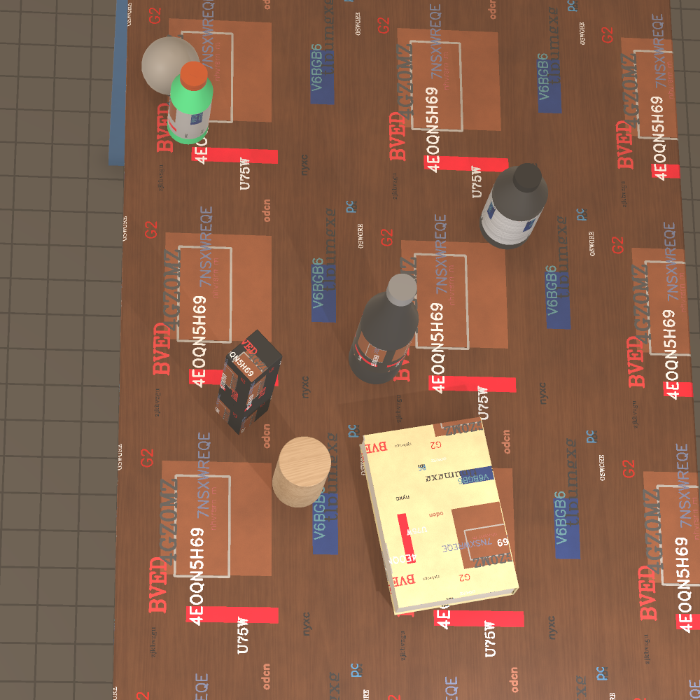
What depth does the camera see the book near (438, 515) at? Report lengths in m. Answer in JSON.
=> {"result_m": 2.65}
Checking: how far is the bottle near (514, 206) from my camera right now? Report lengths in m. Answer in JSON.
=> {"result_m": 2.70}
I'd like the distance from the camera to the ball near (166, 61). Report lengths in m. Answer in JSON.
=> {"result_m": 2.76}
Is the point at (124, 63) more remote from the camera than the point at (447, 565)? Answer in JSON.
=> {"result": true}
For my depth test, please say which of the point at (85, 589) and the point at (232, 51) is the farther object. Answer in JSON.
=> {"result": "point at (85, 589)"}
